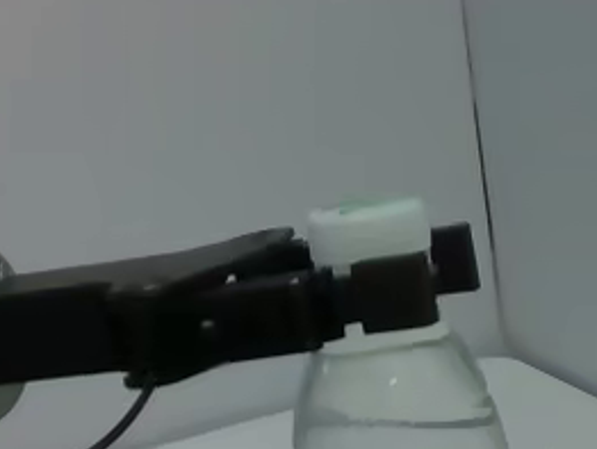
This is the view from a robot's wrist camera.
[request] Of the point at (3, 128) and the point at (64, 304), which is a longer way from the camera?
[reply] The point at (3, 128) is more distant.
[request] Quick sanity check: the point at (69, 427) more than 40 centimeters out from the camera? True or false?
[reply] True
[request] Estimate depth: the point at (390, 92). Use cm. A rough figure will do.
[reply] The point at (390, 92) sits about 85 centimeters away.
[request] What depth does the camera see the point at (108, 158) at? Use cm. A rough figure will do.
[reply] 79 centimeters or so.
[request] Give an estimate of the distance between the point at (390, 92) and the point at (69, 427). Use cm. A rough figure will do.
[reply] Close to 28 centimeters.
